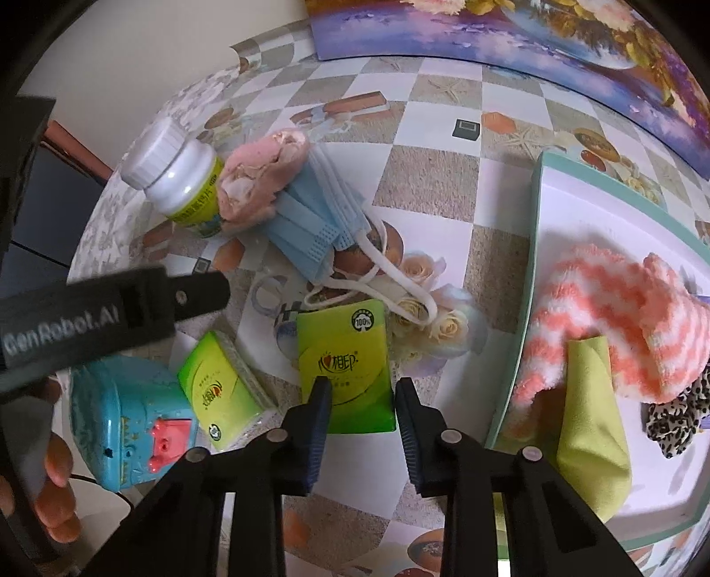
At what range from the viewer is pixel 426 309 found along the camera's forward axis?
0.487 feet

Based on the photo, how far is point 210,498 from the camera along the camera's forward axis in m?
0.053

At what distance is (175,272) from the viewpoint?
0.668ft

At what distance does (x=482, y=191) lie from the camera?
0.155m

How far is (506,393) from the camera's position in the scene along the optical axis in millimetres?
107

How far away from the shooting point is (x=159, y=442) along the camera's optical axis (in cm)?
12.2

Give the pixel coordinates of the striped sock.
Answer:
(612, 320)

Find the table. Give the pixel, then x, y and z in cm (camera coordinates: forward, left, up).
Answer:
[434,186], at (16.4, -5.0, 8.5)

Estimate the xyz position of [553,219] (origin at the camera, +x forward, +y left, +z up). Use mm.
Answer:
(137, -126, 60)

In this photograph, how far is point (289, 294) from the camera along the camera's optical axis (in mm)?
170

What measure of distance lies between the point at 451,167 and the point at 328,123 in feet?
0.399

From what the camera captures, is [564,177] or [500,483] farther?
[564,177]

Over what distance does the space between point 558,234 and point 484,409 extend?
11.7cm

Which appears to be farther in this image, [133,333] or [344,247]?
[344,247]

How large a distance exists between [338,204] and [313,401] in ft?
0.383

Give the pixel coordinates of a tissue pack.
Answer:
(346, 364)

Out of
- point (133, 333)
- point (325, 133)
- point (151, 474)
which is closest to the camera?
point (133, 333)

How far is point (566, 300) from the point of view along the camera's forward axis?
0.334ft

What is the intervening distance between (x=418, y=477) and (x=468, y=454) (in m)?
0.016

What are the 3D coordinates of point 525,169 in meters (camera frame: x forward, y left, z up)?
(0.151, -0.120, 0.104)

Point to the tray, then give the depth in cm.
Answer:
(577, 208), 13.3 cm
